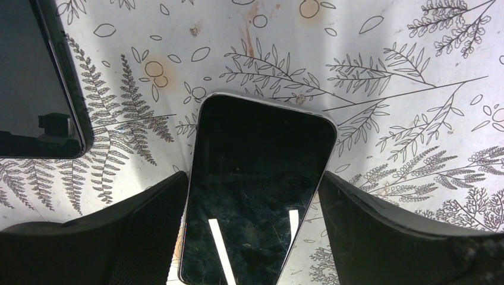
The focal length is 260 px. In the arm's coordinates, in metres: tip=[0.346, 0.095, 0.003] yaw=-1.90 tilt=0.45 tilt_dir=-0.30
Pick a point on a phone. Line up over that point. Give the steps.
Phone: pixel (267, 139)
Going straight down, the gripper lands at: (253, 176)
Error right in the picture ≈ 0.008 m
Error up in the picture ≈ 0.026 m
Picture right, in the arm's axes = (cos(yaw), sin(yaw)) = (cos(-1.90), sin(-1.90)) = (-0.323, -0.946)
Picture up, in the arm's axes = (-sin(yaw), cos(yaw)) = (0.946, -0.323)
Move = error right × picture right + error up × picture up = 0.008 × (-0.323, -0.946) + 0.026 × (0.946, -0.323) = (0.022, -0.016) m
Target = tip + move = (0.346, 0.095) + (0.022, -0.016) = (0.368, 0.079) m
Length of the move = √(0.022² + (-0.016)²) = 0.027 m
Lined up already (within 0.02 m)? 0.027 ≥ 0.02, so no
